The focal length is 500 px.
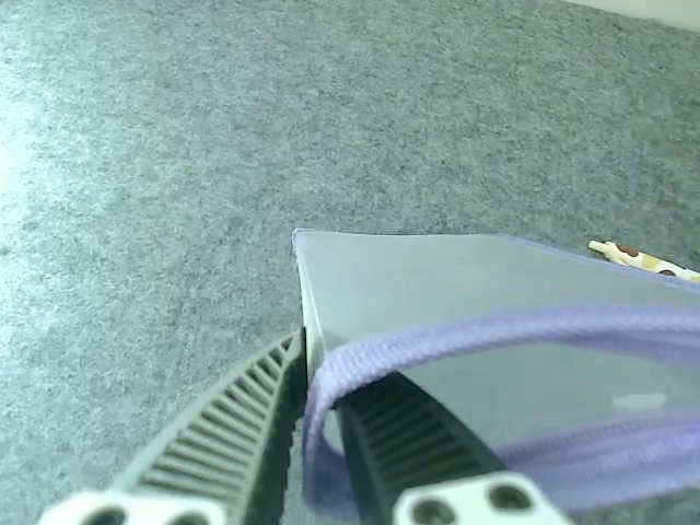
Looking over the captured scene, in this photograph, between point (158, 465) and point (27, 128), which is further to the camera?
point (27, 128)

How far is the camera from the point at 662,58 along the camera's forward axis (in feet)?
1.174

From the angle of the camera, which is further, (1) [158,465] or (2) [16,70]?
(2) [16,70]

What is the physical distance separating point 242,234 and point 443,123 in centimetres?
14.6

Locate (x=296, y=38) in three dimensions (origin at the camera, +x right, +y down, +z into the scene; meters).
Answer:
(-0.028, -0.137, 0.312)

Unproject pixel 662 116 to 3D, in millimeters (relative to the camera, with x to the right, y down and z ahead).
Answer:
(221, -97, 343)

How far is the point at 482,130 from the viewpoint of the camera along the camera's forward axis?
319 mm

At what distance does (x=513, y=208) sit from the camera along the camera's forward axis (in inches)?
12.12

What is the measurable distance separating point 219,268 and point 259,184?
2.11 inches

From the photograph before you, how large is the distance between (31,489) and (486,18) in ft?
1.240

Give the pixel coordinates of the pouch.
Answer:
[491,296]

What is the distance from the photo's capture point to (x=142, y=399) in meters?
0.234

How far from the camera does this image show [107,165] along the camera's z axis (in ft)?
0.871

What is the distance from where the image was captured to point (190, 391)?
0.241 m

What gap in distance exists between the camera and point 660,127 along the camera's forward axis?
34.1 centimetres

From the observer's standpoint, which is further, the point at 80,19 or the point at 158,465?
the point at 80,19

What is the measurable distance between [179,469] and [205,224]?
19.3cm

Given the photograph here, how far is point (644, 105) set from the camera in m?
0.343
